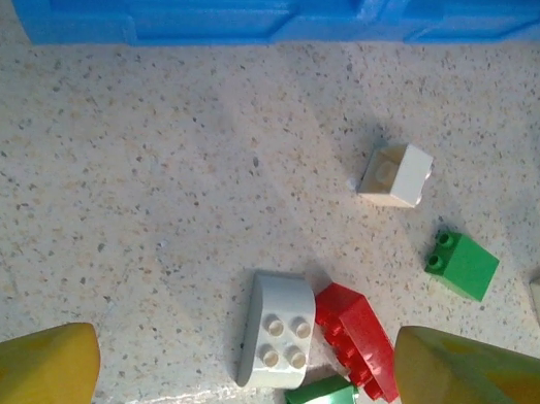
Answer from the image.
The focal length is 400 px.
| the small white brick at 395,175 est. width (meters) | 0.035 |
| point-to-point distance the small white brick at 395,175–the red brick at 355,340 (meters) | 0.092 |
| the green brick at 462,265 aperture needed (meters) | 0.042 |
